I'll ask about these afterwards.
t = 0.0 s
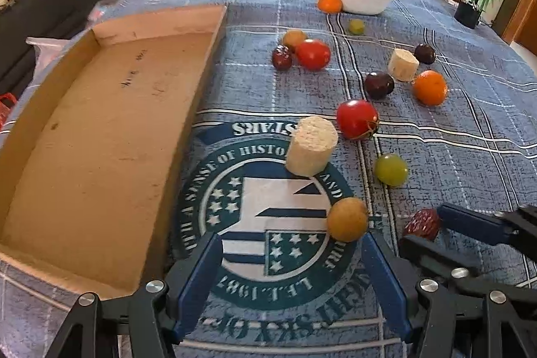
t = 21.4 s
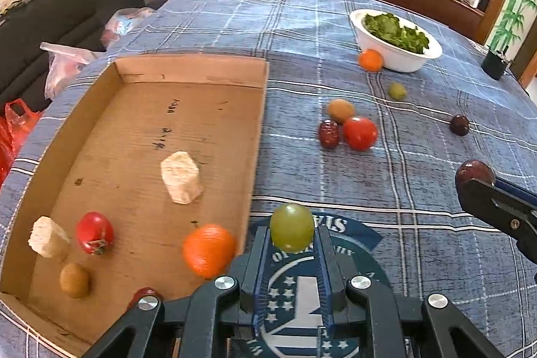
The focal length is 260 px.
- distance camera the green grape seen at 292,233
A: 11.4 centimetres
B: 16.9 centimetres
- A
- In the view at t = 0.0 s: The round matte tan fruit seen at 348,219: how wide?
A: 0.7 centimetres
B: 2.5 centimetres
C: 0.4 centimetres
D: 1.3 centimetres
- B
